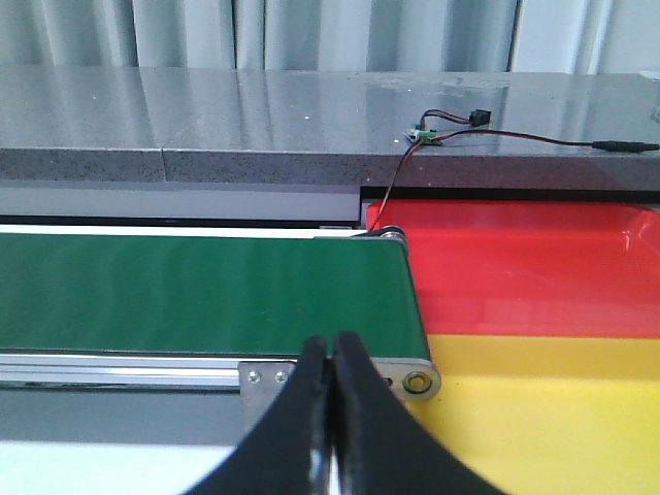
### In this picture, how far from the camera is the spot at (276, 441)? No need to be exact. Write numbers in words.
Seven centimetres

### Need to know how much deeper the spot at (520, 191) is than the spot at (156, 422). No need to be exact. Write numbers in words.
Twenty-six centimetres

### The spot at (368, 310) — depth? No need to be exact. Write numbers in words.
Thirty-three centimetres

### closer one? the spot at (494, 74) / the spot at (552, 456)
The spot at (552, 456)

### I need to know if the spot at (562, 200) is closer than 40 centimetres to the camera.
No

